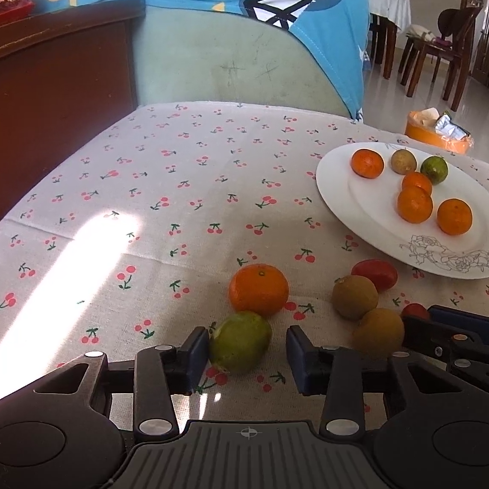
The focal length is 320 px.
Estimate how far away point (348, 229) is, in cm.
24.3
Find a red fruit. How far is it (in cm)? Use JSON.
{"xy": [381, 272], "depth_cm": 19.4}
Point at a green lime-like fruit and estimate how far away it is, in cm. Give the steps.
Pixel: (239, 344)
Endpoints: (221, 370), (257, 314)
Span in the image = √((257 - 221)² + (370 - 314)²) = 67 px
True span ≈ 3.3 cm
Depth = focal length · true span / span in the image = 320 · 3.3 / 67 = 15.8 cm
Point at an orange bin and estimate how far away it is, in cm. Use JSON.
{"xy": [414, 130], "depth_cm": 70.8}
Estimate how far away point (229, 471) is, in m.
0.05
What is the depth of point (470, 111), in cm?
183.0
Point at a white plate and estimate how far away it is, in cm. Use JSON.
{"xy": [364, 205], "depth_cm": 25.9}
